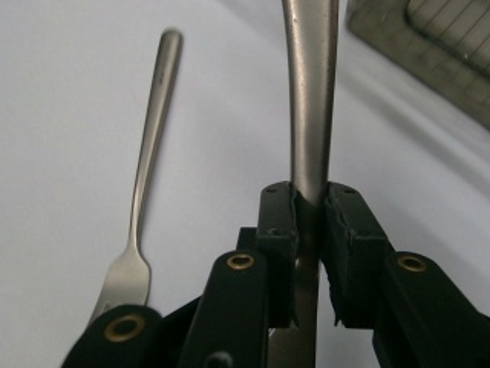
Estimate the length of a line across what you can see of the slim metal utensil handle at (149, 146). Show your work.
Actual size: about 12.7 cm
Edge pixels: (130, 243), (173, 30)
Size in pixels = sqrt((173 - 130)^2 + (243 - 30)^2) = 217 px
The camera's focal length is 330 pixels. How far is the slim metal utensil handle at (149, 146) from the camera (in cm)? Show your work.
Distance from the camera = focal length * actual size / size in pixels = 330 * 12.7 / 217 = 19.3 cm
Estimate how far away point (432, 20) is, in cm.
19.1
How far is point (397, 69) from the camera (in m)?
0.184
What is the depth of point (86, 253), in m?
0.172
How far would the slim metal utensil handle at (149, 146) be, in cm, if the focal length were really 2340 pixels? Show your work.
Distance from the camera = focal length * actual size / size in pixels = 2340 * 12.7 / 217 = 136.9 cm
